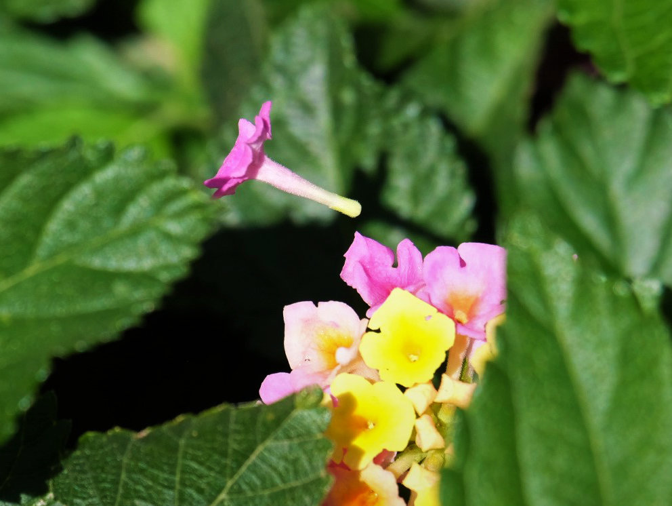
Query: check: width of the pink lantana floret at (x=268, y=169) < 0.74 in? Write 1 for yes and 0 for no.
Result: 1
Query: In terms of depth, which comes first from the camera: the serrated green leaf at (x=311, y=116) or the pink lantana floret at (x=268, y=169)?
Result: The pink lantana floret.
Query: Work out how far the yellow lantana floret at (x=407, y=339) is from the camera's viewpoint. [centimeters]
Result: About 9.4 cm.
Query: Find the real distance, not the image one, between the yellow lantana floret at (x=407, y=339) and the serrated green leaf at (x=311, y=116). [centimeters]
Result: About 5.5 cm.
